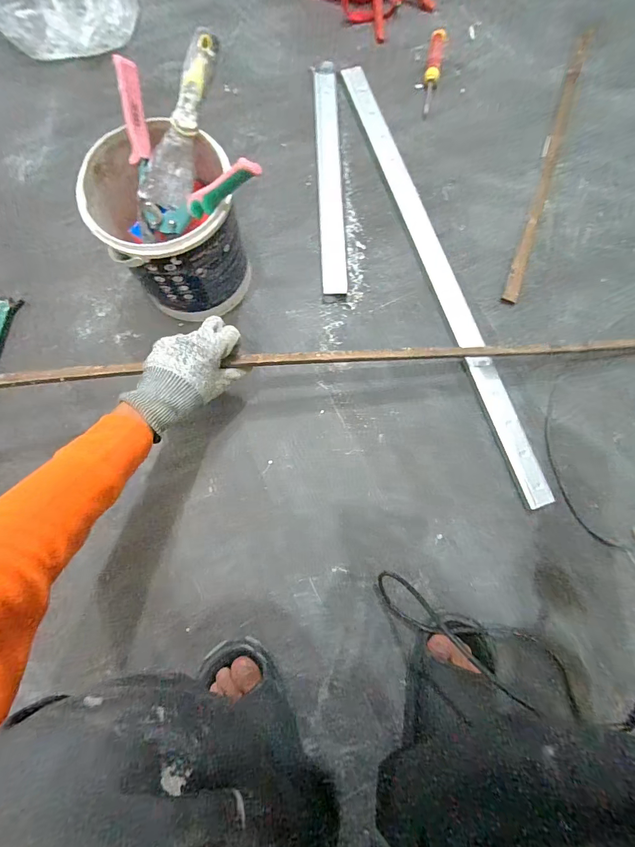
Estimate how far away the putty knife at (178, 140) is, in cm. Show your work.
Opposite edges: (215, 35), (153, 206)
Physical size across the view ≈ 21.8 cm
Size in the image = sqrt((215 - 153)^2 + (206 - 35)^2) = 182 px
Focal length ≈ 370 px
Depth = focal length * physical size / size in the image = 370 * 21.8 / 182 = 44.3 cm
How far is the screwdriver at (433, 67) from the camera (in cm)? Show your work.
Opposite edges: (440, 28), (424, 117)
Physical size across the view ≈ 17.1 cm
Size in the image = sqrt((440 - 424)^2 + (117 - 28)^2) = 90 px
Depth = focal length * physical size / size in the image = 370 * 17.1 / 90 = 70.3 cm
